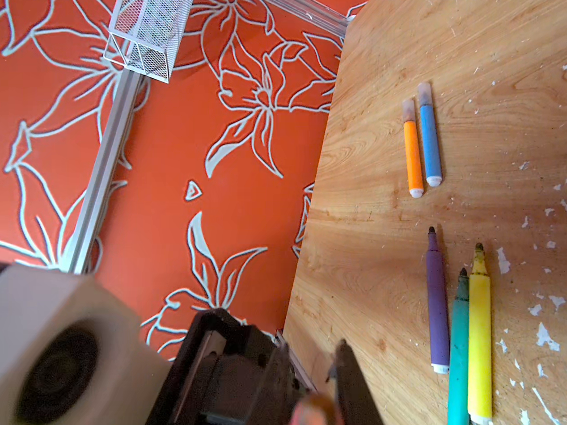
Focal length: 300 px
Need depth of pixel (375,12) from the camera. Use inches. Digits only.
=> 22.5
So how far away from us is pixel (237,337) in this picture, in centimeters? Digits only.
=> 15.3
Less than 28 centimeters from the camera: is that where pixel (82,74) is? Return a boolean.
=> False
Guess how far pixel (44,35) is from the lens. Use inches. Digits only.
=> 23.7
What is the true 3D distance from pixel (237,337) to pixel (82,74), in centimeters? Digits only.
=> 67.3
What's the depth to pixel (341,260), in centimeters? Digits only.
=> 49.2
